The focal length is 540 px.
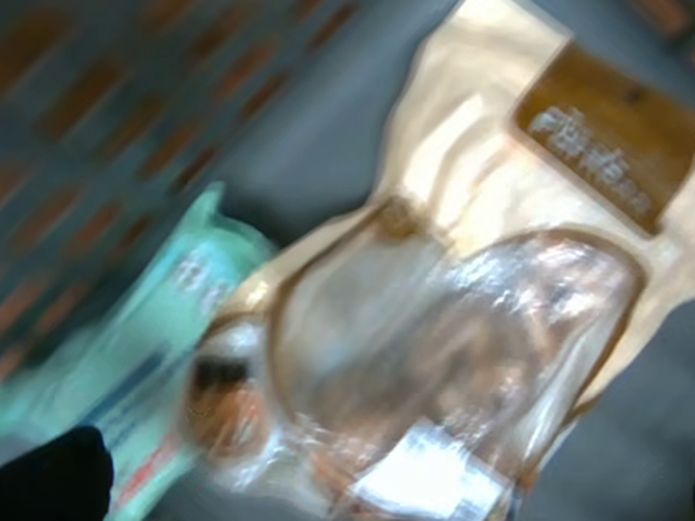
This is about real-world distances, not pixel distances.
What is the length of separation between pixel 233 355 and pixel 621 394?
0.514 ft

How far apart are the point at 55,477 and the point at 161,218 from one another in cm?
14.7

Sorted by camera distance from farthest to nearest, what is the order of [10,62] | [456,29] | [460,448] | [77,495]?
1. [456,29]
2. [460,448]
3. [10,62]
4. [77,495]

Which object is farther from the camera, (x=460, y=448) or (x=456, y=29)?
(x=456, y=29)

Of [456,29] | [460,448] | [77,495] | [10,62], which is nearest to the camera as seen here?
[77,495]

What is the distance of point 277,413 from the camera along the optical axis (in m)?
0.191

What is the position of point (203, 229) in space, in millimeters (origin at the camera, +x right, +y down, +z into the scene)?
(-54, -11, 205)

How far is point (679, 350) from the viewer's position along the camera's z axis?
0.213 m

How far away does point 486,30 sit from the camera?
8.25 inches

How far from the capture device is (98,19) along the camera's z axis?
12.4cm

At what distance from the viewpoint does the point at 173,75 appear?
0.518ft

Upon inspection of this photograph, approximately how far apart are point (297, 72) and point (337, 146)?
33mm

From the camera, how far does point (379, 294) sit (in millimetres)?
197

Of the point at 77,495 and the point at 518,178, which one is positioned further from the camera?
the point at 518,178

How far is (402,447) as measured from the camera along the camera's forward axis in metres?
0.186

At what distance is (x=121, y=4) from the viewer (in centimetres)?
12.6

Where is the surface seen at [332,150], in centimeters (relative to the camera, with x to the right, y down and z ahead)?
(-0.6, -4.5, 22.4)

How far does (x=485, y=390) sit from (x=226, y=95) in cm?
13.7

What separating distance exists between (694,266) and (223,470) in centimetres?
19.1

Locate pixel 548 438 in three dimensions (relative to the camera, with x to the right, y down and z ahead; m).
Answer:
(0.077, 0.069, 0.201)

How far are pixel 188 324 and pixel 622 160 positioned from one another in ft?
0.567

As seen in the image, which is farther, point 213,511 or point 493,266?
point 213,511

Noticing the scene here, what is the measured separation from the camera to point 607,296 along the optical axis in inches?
7.60
